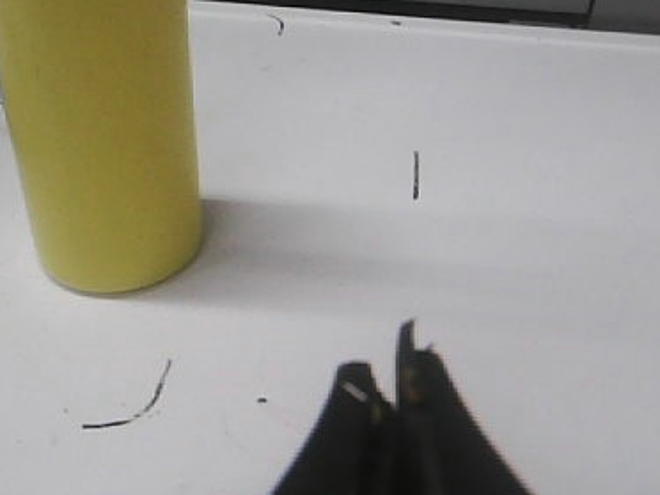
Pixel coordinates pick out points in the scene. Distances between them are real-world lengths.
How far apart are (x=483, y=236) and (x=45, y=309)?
171 mm

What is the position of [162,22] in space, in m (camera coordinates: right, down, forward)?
(-0.052, -0.069, 0.269)

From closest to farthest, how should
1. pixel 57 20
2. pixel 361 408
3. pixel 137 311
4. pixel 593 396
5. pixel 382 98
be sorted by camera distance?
pixel 361 408, pixel 57 20, pixel 593 396, pixel 137 311, pixel 382 98

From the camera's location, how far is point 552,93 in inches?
17.83

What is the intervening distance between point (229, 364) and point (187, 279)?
0.046 m

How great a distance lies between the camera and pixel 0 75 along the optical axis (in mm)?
277

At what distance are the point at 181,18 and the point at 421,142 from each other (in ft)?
0.530

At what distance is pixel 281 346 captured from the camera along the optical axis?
0.309 metres

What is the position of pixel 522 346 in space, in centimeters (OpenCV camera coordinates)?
(6.9, 3.5, 31.3)

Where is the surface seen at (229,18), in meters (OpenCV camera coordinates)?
(-0.058, -0.133, 0.505)

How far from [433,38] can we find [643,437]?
0.283 meters

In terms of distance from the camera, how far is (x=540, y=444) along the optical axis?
28.1cm

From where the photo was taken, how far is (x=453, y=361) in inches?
12.08

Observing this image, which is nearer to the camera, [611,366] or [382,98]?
[611,366]

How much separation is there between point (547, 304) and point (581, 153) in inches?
4.34

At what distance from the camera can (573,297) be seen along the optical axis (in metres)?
0.333

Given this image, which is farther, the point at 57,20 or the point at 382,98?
the point at 382,98

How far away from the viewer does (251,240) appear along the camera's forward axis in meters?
0.353

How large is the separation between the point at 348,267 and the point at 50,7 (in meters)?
0.148

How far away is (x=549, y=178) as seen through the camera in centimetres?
39.4

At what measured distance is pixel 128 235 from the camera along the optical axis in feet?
1.013

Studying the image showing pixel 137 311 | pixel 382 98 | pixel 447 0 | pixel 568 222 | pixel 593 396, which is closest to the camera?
pixel 593 396

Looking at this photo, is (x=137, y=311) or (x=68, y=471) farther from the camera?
(x=137, y=311)
